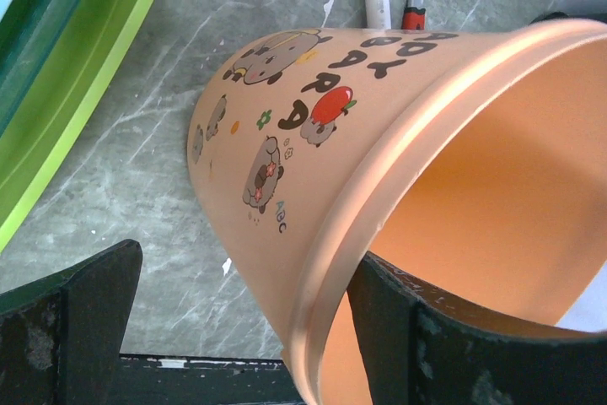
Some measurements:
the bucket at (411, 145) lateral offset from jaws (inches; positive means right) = +2.2
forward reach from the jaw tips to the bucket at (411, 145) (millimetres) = 6
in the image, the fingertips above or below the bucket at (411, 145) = below
